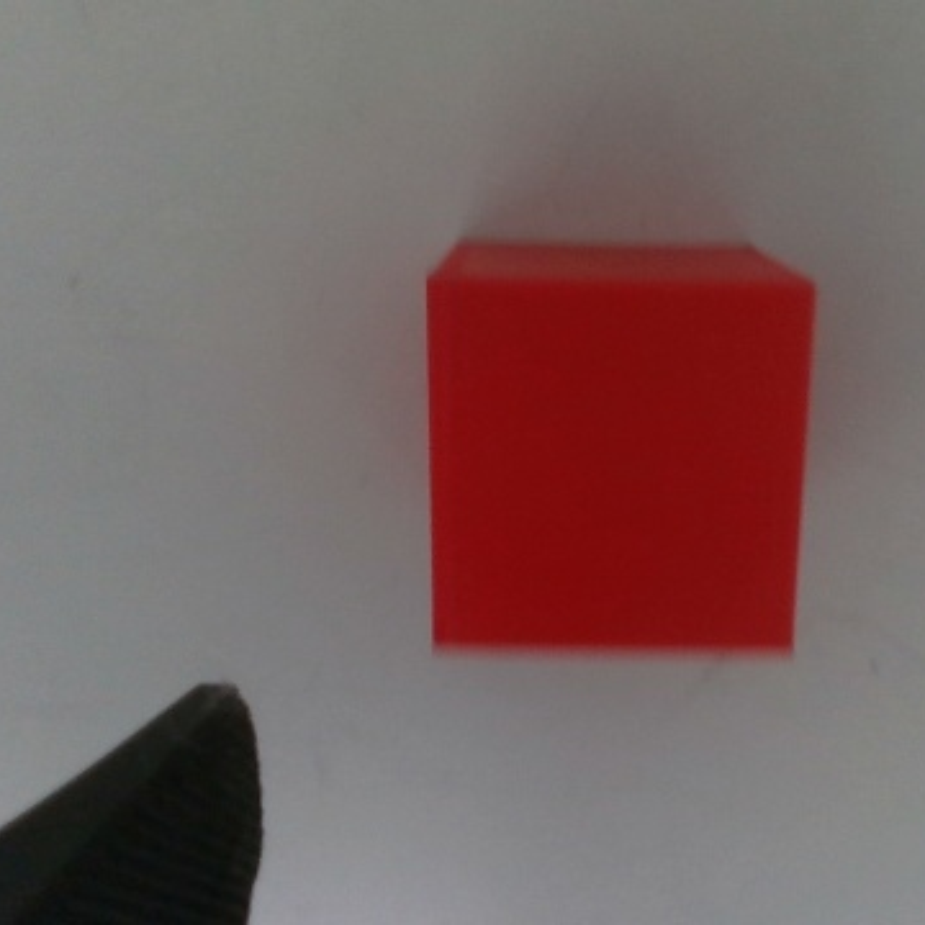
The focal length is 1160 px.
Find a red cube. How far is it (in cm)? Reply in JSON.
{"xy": [617, 443], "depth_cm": 14.8}
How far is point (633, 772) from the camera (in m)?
0.217
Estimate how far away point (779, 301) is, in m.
0.150
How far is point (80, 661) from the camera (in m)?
0.209
